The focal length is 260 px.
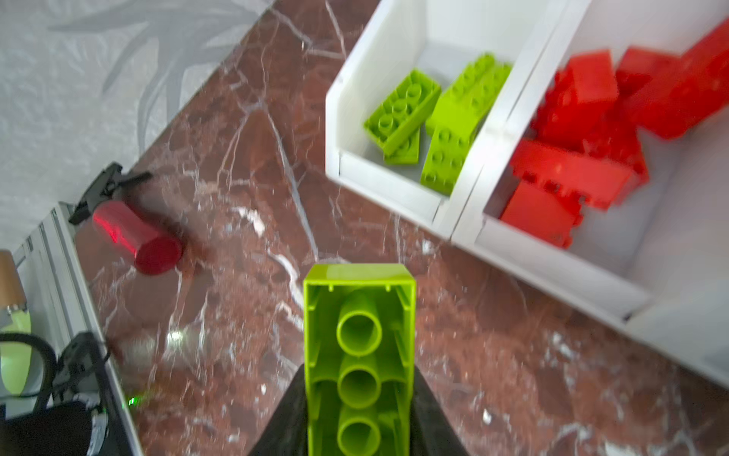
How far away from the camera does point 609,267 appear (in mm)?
181

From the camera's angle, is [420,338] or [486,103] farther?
[420,338]

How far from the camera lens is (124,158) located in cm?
42.8

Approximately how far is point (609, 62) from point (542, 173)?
6.4 centimetres

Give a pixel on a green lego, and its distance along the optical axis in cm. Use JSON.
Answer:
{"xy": [359, 355], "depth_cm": 7.4}

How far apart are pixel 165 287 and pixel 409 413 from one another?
0.333 m

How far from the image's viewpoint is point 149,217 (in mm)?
339

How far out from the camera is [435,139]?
0.691ft

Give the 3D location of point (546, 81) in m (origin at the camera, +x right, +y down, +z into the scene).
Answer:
(0.110, -0.079, 0.147)

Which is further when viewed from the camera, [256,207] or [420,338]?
[256,207]

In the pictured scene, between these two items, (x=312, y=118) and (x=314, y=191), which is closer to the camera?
(x=314, y=191)

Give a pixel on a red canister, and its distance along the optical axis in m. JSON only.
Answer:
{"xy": [138, 236], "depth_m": 0.275}

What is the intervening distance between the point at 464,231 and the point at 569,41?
11.7cm

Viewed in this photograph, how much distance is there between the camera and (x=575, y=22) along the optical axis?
0.149 m

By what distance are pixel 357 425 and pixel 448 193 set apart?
0.178m

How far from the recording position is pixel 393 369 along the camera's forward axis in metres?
0.078

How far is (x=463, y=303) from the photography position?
0.678ft

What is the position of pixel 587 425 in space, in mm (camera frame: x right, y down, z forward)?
(154, 121, 169)

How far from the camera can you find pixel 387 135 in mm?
223
